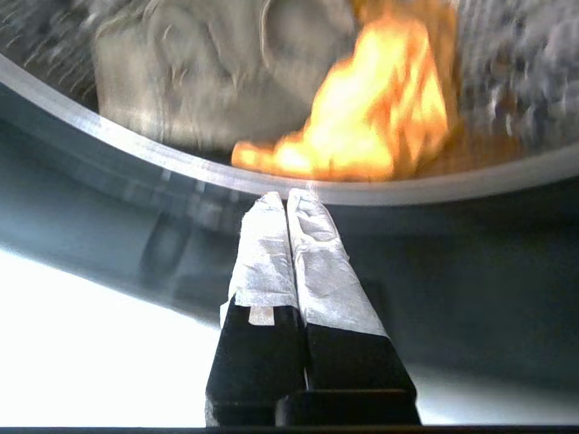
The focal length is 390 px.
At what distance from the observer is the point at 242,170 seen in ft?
0.866

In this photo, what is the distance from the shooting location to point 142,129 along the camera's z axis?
0.843ft

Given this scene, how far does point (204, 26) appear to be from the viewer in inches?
10.58

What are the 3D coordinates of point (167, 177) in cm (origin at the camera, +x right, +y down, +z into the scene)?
(-8.3, -2.7, 25.7)

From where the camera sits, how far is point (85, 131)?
0.797 ft

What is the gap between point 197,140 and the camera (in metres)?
0.267

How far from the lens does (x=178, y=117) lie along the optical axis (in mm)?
263

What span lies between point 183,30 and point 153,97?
0.053 meters

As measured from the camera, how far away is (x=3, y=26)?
221mm

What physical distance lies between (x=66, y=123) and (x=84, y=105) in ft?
0.059

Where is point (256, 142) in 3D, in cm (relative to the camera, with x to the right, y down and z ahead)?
(-2.3, -5.3, 27.4)

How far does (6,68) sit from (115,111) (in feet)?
0.220

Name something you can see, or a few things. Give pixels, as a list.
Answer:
- orange-yellow garment (360, 120)

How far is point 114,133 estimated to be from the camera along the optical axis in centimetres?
25.1
